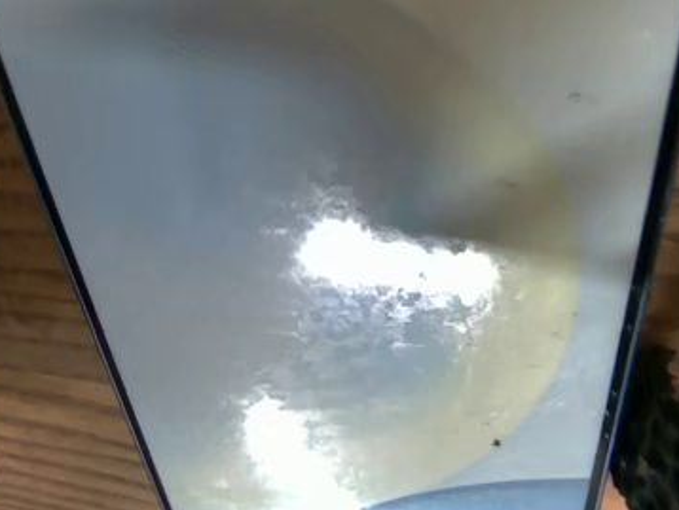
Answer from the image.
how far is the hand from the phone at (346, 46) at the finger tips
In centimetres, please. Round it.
6 cm

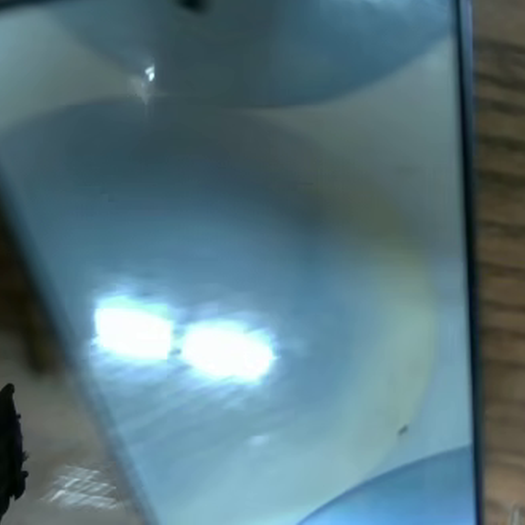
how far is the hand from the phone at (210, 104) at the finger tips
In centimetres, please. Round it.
6 cm

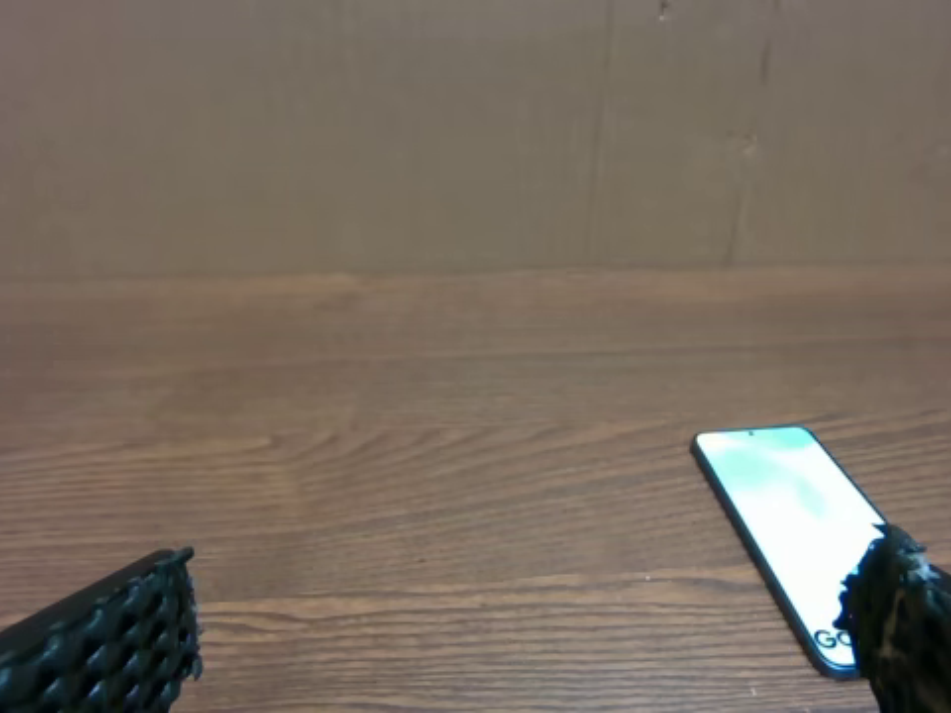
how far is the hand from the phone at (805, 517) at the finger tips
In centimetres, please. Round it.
29 cm

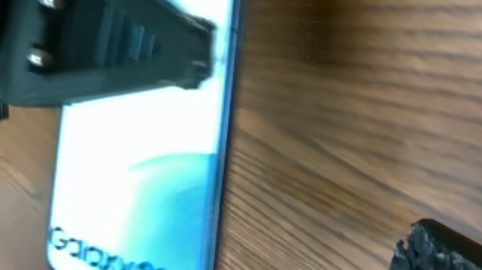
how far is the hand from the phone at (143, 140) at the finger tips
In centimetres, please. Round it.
6 cm

